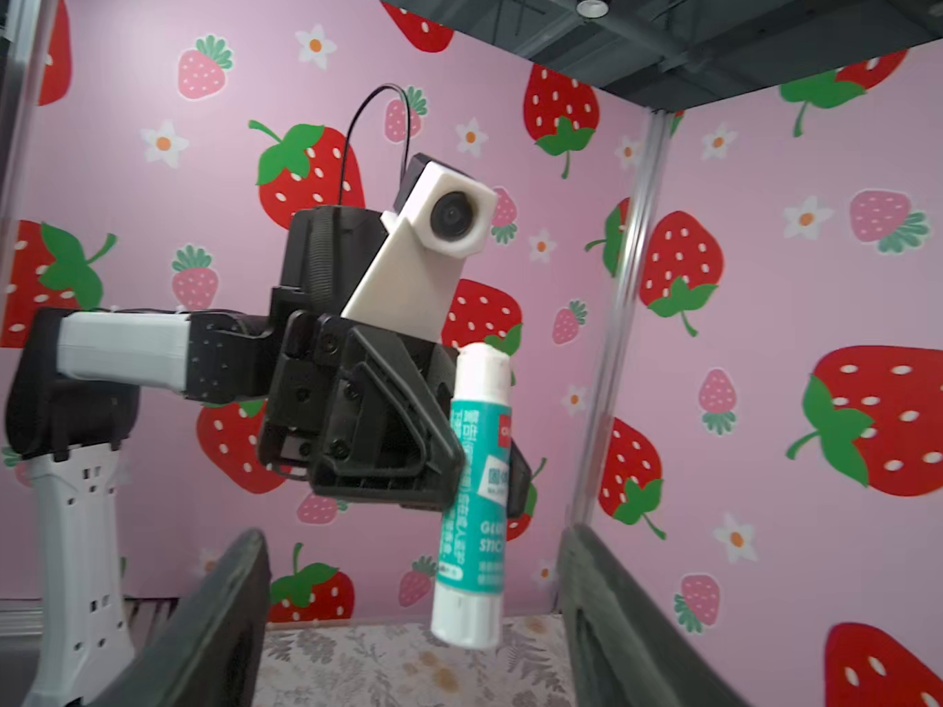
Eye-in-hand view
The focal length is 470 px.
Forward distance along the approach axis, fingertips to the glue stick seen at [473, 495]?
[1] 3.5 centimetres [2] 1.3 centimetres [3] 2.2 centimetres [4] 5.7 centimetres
1

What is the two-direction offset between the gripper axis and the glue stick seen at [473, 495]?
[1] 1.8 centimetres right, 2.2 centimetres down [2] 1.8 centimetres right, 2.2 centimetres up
1

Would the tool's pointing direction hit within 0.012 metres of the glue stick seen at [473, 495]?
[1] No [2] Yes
1

